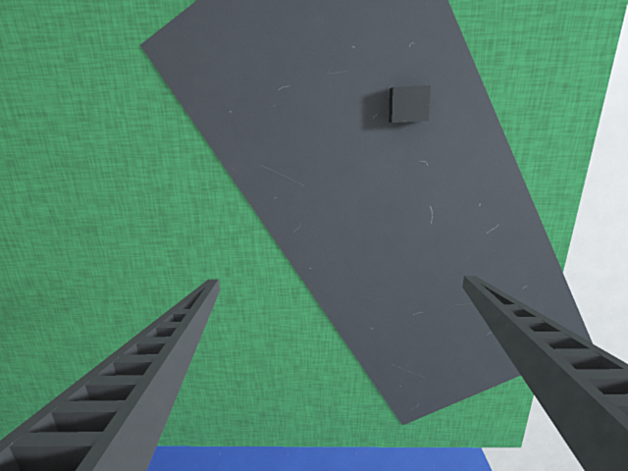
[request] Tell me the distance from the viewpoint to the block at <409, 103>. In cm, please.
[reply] 27.6 cm
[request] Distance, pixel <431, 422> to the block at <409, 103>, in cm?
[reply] 35.4 cm
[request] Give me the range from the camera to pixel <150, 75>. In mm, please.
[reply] 289 mm
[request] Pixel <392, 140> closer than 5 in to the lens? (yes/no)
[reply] no
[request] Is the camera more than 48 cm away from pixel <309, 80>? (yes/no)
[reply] no
